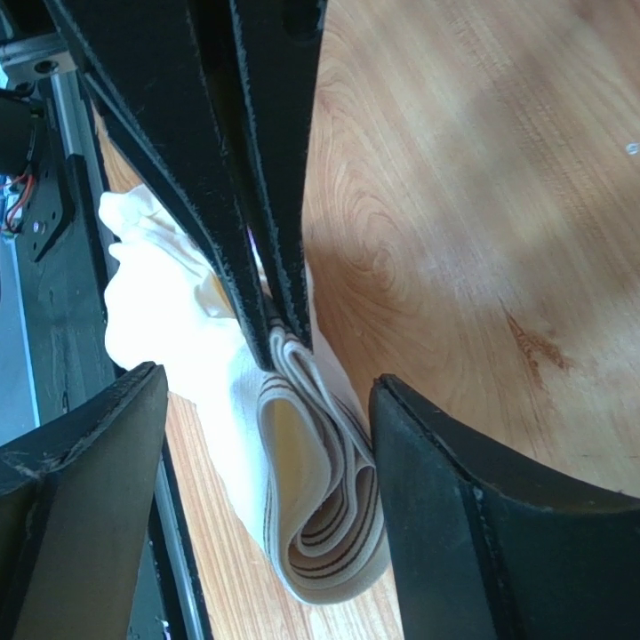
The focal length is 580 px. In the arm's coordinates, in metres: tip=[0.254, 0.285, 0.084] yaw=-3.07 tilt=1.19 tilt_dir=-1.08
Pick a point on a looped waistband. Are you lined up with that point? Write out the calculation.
Looped waistband: at (319, 493)
Spot straight below the gripper: (264, 383)
Error right in the image: about 0.012 m
Error up in the image: about -0.028 m
Image right, in the arm's axes = (cos(yaw), sin(yaw)) = (cos(-3.07), sin(-3.07)) = (-0.997, -0.072)
Image up, in the arm's axes = (-sin(yaw), cos(yaw)) = (0.072, -0.997)
Move = error right * image right + error up * image up = 0.012 * (-0.997, -0.072) + (-0.028) * (0.072, -0.997) = (-0.014, 0.027) m
Target = tip + move = (0.254, 0.285) + (-0.014, 0.027) = (0.240, 0.312) m
Distance to move = sqrt((-0.014)^2 + 0.027^2) = 0.030 m
Lined up (within 0.02 m)? 0.030 >= 0.02, so no
